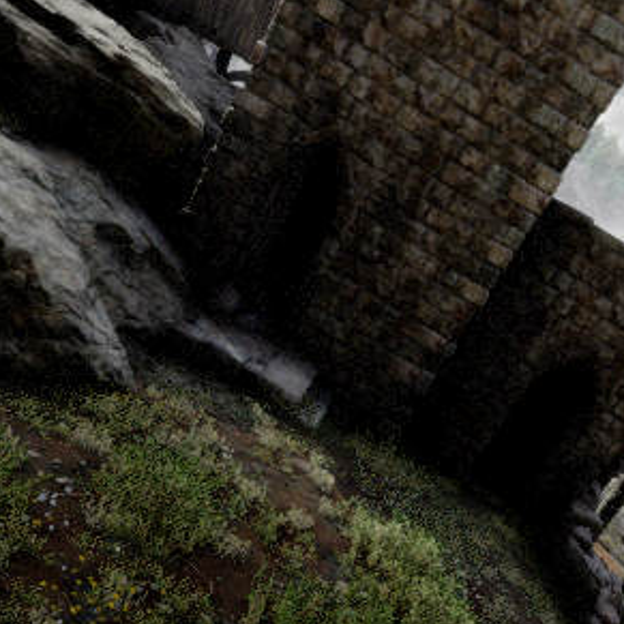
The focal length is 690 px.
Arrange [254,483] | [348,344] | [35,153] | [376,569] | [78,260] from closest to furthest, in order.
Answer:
[376,569], [254,483], [78,260], [35,153], [348,344]

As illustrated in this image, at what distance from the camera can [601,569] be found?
12866 millimetres

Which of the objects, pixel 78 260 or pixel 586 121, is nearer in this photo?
pixel 78 260

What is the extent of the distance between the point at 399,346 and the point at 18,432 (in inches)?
332

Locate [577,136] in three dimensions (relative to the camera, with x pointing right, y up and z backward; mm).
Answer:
(4907, 3120, -12829)

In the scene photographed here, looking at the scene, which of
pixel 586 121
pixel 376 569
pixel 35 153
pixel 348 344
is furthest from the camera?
pixel 348 344

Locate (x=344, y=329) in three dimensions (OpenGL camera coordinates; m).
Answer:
(0.71, -0.43, -14.22)

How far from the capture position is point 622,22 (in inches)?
490

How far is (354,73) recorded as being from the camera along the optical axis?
44.1 feet

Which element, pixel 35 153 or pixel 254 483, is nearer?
pixel 254 483

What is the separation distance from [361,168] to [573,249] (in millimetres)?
4726

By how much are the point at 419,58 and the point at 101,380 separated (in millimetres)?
8205

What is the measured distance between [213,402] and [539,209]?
7147 mm

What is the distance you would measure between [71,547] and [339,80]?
1018cm

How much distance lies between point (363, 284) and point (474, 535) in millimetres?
5393

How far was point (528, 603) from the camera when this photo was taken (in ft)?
35.5

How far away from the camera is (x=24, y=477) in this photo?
6.51 meters

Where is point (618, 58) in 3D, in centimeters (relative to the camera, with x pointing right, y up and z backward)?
(548, 437, -1258)

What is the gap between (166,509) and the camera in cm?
680

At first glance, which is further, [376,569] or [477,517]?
[477,517]

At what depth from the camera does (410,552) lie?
8.61 meters

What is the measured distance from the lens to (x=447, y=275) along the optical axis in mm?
13684

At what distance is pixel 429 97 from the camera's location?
1326 cm
